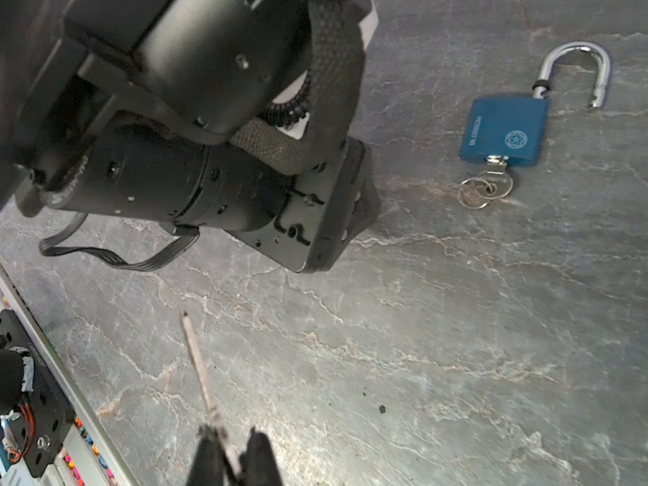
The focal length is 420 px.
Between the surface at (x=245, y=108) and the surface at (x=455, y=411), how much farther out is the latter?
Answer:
About 13.8 cm further away.
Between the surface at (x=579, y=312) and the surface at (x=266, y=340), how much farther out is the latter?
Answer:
About 6.3 cm further away.
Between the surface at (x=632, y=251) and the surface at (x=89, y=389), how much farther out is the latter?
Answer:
About 12.9 cm further away.
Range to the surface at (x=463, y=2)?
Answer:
About 31.1 cm.
